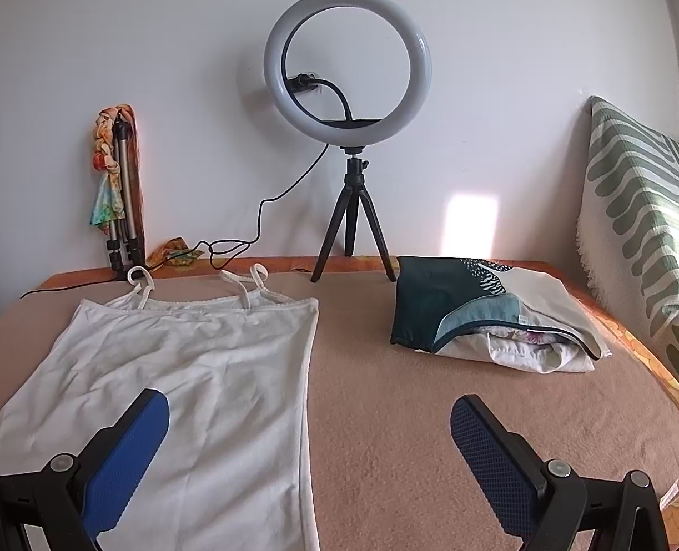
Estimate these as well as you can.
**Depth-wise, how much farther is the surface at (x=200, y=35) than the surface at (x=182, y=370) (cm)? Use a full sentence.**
The depth of the surface at (x=200, y=35) exceeds that of the surface at (x=182, y=370) by 14.8 cm.

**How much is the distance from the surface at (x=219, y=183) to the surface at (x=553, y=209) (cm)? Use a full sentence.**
A string stretched from the surface at (x=219, y=183) to the surface at (x=553, y=209) would measure 70.8 cm.

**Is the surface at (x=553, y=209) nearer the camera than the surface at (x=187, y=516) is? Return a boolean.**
False

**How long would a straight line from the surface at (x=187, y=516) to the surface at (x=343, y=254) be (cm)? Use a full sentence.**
The distance separating the surface at (x=187, y=516) and the surface at (x=343, y=254) is roughly 54.2 cm.

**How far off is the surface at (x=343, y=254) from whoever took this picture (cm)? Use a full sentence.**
In this image, the depth of the surface at (x=343, y=254) is roughly 66.6 cm.

